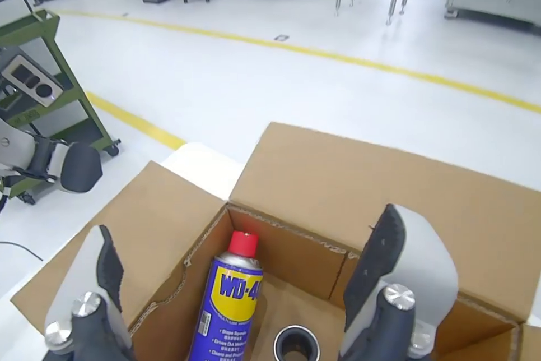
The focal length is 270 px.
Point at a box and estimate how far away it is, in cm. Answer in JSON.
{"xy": [390, 191], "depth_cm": 27.2}
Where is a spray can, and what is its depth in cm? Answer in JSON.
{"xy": [227, 322], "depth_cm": 30.4}
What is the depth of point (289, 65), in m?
2.03
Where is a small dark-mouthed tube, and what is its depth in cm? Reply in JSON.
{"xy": [296, 348], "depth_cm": 31.8}
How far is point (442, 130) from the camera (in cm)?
141.6
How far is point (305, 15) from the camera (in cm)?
262.1
